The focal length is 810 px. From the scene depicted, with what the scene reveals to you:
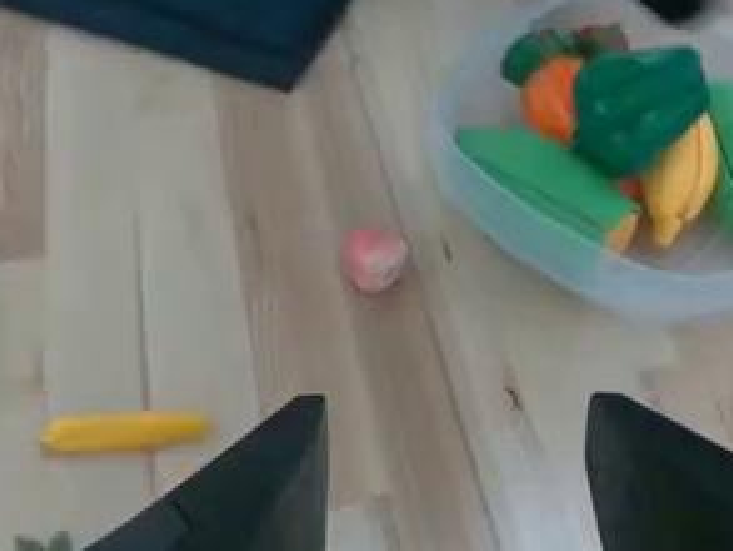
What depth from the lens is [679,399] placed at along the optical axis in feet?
1.082

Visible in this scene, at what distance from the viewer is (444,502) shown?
310 millimetres

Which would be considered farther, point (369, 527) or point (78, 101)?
point (78, 101)

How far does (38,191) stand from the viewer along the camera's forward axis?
15.82 inches

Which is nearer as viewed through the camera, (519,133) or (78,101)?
(519,133)

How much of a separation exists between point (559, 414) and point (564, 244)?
6.9 centimetres

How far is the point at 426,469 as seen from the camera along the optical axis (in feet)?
1.041

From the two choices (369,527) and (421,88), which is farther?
(421,88)

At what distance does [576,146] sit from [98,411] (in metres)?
0.226

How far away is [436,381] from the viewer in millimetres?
338

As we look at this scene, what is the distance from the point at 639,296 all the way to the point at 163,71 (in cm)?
28.0

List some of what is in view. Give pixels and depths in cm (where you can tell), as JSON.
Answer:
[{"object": "yellow banana", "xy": [686, 176], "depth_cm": 34.3}, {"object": "small round clear plastic tupperware", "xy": [656, 276]}]

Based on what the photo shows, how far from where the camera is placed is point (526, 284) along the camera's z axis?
362mm

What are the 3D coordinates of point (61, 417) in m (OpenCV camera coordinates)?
(-0.125, 0.058, 0.335)

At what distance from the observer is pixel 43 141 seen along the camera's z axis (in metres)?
0.421

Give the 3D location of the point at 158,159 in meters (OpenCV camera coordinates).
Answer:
(-0.104, -0.058, 0.411)

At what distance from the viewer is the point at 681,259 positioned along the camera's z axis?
36.3 cm

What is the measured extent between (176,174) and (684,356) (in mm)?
251
